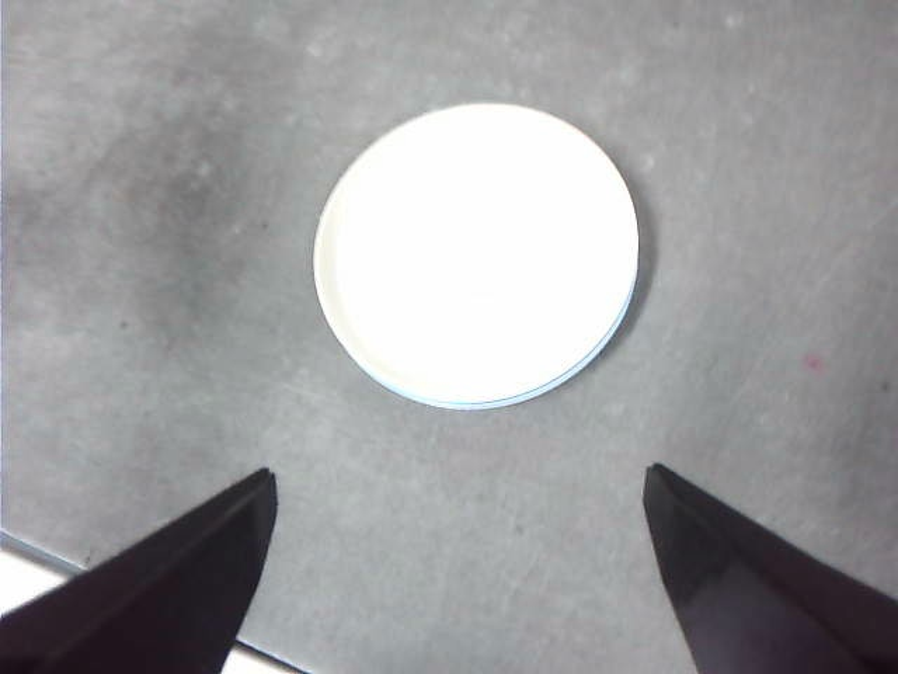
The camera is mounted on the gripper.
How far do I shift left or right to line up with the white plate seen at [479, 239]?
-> Right 0.013 m
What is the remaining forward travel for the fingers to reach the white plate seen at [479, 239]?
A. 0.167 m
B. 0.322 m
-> B. 0.322 m
